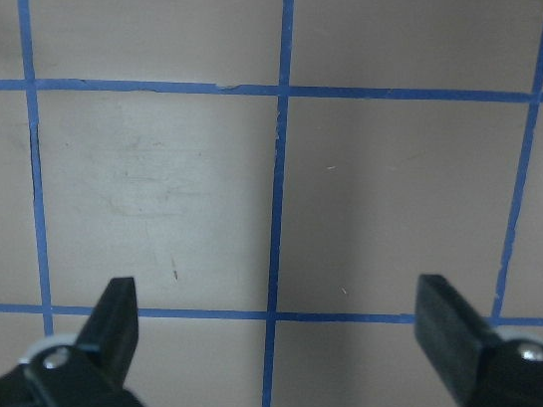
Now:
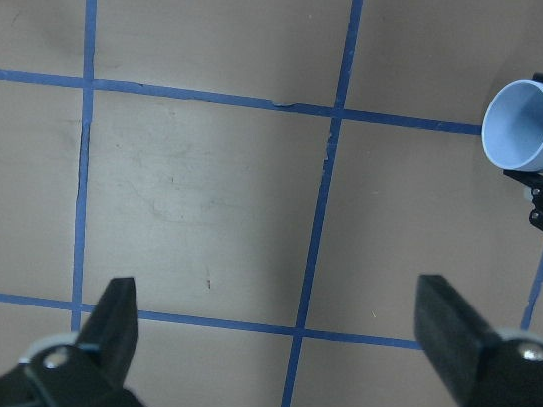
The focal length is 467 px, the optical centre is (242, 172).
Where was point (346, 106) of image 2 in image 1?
[291, 83]
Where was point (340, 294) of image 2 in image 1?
[308, 273]
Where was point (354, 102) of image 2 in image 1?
[298, 78]
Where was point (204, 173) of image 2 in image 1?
[157, 164]
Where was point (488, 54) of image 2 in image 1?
[430, 15]
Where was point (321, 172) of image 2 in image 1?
[274, 152]
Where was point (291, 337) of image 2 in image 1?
[264, 322]
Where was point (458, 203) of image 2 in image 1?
[417, 170]
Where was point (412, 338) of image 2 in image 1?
[387, 312]
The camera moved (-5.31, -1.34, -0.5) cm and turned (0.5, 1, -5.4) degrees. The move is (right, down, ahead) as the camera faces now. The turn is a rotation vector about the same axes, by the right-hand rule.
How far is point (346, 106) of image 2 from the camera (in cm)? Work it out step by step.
In image 1: (291, 83)
Lens distortion: small
Without the rotation = (291, 83) rotated by (-0.5, -1, 5.4) degrees = (291, 92)
Disparity in x = 291 - 346 = -55 px
Pixels from centre = 291 - 242 = 49 px
Depth = (focal length × move right - pixels from centre × move ahead) / disparity = (467 × (-5.31) - 49 × (-0.5)) / (-55) = (-2479.77 - (-24.5)) / (-55) = -2455.27 / (-55) = 44.6 cm
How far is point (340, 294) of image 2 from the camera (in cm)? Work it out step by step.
In image 1: (308, 273)
Lens distortion: small
Without the rotation = (308, 273) rotated by (-0.5, -1, 5.4) degrees = (290, 282)
Disparity in x = 290 - 340 = -50 px
Pixels from centre = 290 - 242 = 48 px
Depth = (focal length × move right - pixels from centre × move ahead) / disparity = (467 × (-5.31) - 48 × (-0.5)) / (-50) = (-2479.77 - (-24)) / (-50) = -2455.77 / (-50) = 49.1 cm
